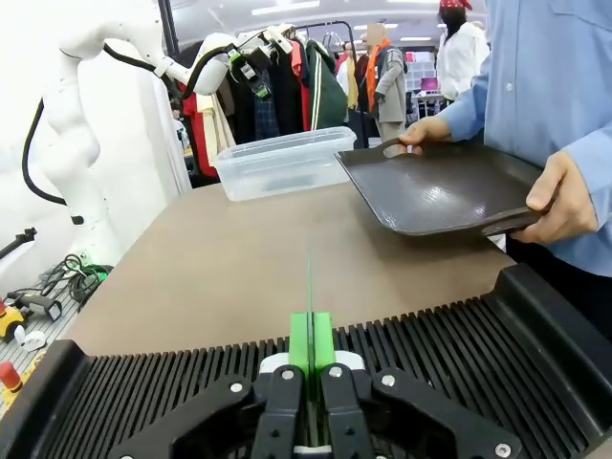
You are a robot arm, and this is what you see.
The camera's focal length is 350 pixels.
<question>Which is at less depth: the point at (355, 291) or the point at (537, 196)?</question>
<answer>point at (537, 196)</answer>
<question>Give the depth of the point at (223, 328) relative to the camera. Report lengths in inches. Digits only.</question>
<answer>13.9</answer>
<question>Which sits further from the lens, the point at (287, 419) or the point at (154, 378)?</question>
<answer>point at (154, 378)</answer>
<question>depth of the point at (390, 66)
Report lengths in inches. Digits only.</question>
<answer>112.7</answer>
